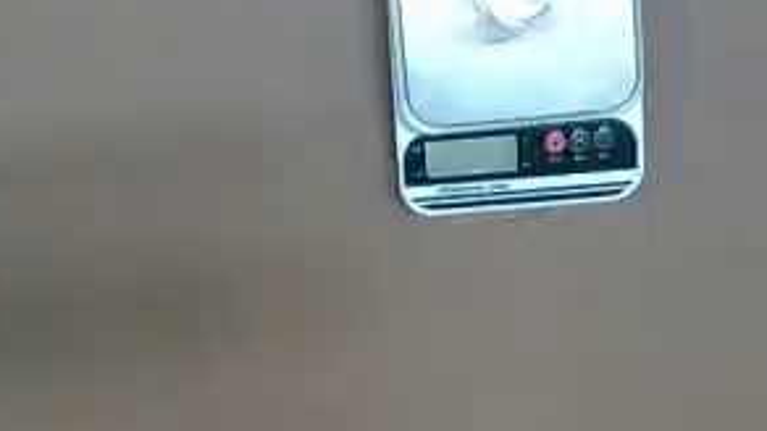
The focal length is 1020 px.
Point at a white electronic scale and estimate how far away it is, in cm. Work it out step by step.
Position in the image: (516, 158)
Endpoints: (393, 42), (640, 27)
Size in the image = sqrt((640 - 393)^2 + (42 - 27)^2) = 247 px
Actual size ≈ 14.1 cm
Depth = focal length * actual size / size in the image = 1020 * 14.1 / 247 = 58.2 cm
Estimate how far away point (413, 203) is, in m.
0.617
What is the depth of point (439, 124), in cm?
59.8
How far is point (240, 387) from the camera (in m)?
0.650
